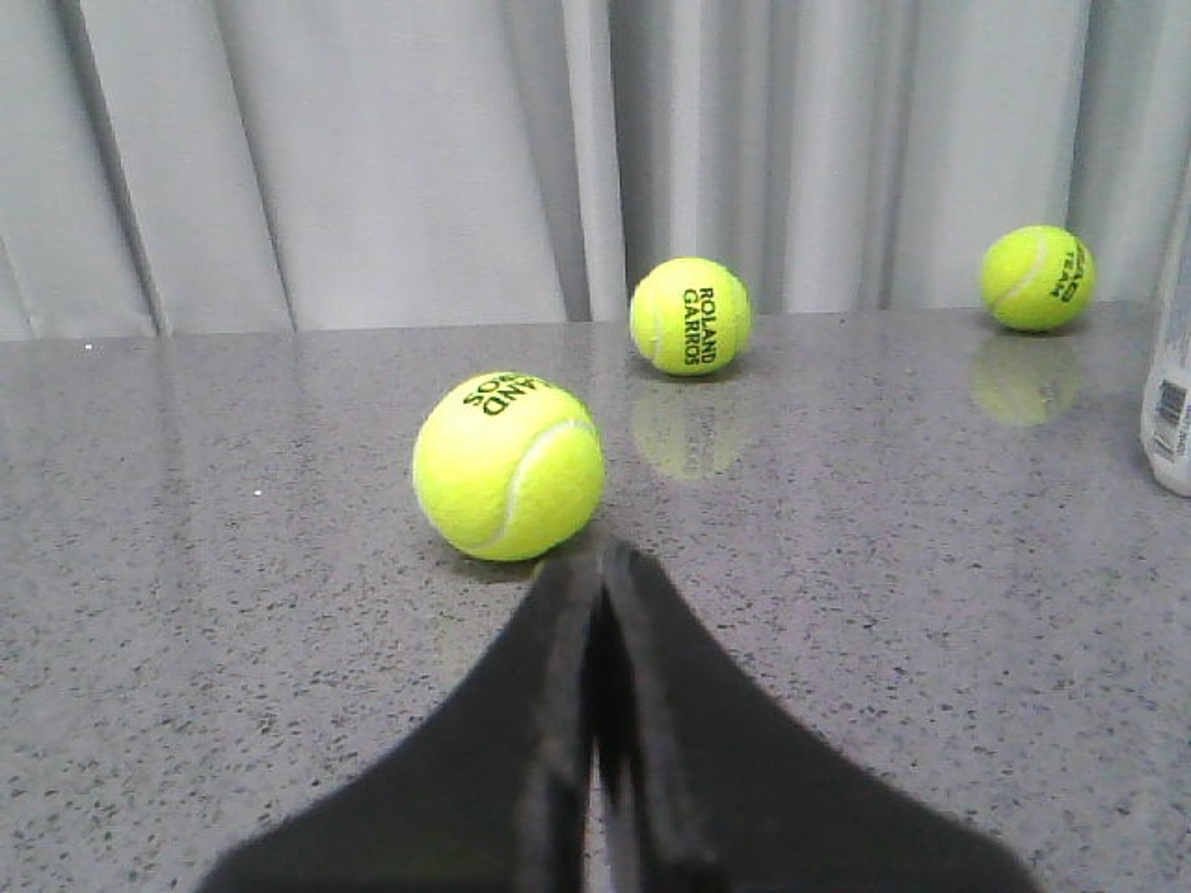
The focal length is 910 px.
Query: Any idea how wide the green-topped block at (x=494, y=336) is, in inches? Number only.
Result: not in this picture
